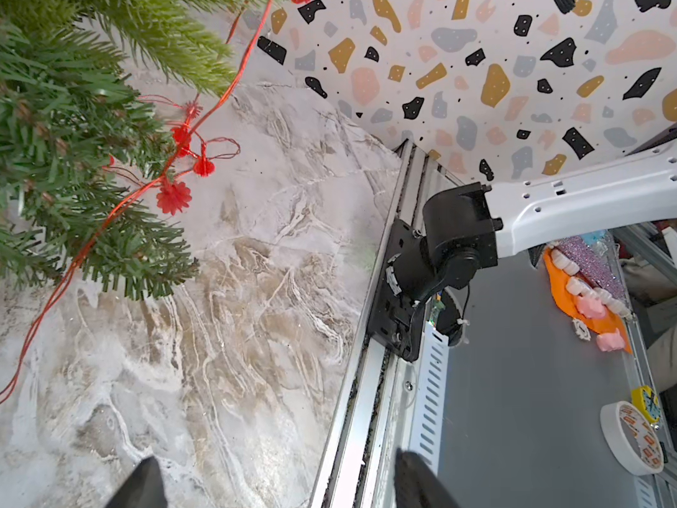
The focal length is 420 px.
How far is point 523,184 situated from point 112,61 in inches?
16.46

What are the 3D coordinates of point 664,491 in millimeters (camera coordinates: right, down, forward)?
(472, 325, 698)

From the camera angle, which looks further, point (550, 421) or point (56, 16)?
point (550, 421)

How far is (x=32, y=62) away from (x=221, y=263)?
0.299 metres

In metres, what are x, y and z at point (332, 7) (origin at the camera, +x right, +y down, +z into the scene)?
(-0.013, -0.378, 0.678)

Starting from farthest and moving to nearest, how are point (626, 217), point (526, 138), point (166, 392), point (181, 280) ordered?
point (526, 138), point (626, 217), point (166, 392), point (181, 280)

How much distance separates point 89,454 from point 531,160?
767mm

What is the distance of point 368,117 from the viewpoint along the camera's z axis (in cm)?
78.0

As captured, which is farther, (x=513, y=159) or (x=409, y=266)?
(x=513, y=159)

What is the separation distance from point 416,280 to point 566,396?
32.4 centimetres

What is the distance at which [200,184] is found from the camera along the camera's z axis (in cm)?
46.4

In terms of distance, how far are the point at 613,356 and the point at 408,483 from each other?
877mm

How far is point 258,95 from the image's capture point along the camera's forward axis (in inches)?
23.82

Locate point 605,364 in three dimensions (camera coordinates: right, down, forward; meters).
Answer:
(0.446, 0.173, 0.788)

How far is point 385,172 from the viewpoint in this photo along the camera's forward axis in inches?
27.41

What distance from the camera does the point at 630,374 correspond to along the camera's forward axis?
82.1 centimetres

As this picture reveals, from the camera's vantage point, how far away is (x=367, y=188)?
2.114 ft

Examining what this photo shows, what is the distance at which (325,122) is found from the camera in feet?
2.200

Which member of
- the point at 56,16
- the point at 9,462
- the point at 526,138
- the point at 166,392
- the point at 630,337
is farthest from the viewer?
the point at 630,337

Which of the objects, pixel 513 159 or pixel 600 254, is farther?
pixel 600 254

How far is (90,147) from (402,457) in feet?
0.493

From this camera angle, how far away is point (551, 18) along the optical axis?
65.0cm

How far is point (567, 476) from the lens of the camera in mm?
589
